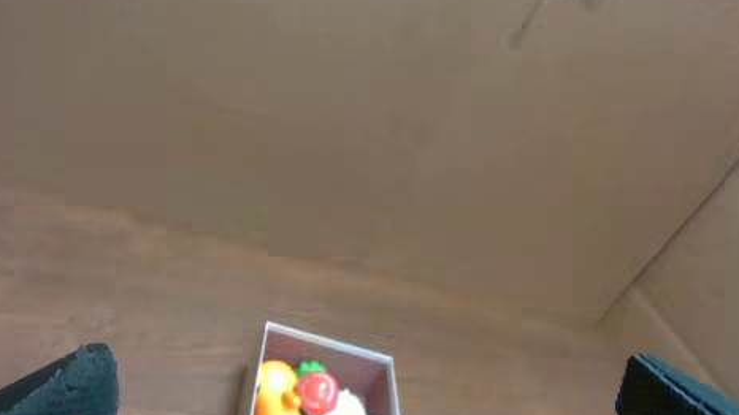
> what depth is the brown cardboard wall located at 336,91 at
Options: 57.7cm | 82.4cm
82.4cm
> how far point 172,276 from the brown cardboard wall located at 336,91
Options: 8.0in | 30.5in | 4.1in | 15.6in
15.6in
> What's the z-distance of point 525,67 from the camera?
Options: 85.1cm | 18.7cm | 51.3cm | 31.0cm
85.1cm
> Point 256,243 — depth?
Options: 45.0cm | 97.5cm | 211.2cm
97.5cm
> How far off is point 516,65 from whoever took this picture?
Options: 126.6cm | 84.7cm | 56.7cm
84.7cm
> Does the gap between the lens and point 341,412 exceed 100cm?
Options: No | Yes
No
